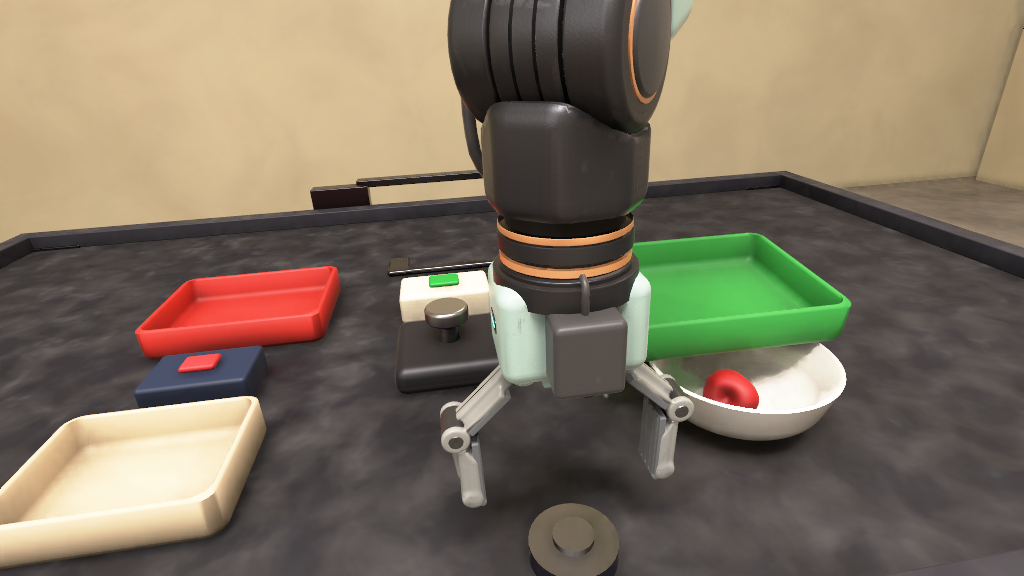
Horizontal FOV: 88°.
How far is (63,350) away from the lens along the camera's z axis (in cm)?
56.6

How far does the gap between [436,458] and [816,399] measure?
0.942 ft

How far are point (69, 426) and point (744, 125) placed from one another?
2410 millimetres

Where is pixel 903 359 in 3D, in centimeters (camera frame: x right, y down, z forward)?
(35.5, 6.5, 48.0)

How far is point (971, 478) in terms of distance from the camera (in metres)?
0.350

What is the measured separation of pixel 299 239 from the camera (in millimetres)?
879

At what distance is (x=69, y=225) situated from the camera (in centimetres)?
200.3

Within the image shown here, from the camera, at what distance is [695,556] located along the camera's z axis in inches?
12.06

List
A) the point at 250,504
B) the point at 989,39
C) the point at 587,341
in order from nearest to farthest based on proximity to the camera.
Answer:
the point at 587,341, the point at 250,504, the point at 989,39

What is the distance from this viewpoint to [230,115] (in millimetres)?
1936

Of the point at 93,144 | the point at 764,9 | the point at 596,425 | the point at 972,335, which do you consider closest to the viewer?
the point at 596,425

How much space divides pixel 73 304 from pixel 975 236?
45.76 inches

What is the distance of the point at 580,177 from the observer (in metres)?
0.202

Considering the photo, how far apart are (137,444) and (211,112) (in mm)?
1873

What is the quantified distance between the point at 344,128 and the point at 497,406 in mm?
1972

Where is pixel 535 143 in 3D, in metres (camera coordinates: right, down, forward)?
(0.009, -0.054, 0.200)

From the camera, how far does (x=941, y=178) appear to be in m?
2.502

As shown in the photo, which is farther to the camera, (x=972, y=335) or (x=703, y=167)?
(x=703, y=167)

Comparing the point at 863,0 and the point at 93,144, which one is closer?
the point at 93,144

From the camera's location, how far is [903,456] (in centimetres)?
37.1

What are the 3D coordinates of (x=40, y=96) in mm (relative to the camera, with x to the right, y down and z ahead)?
(-1624, -660, 1824)

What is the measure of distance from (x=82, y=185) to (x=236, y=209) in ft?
1.726

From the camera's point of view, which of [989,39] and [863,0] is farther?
[989,39]
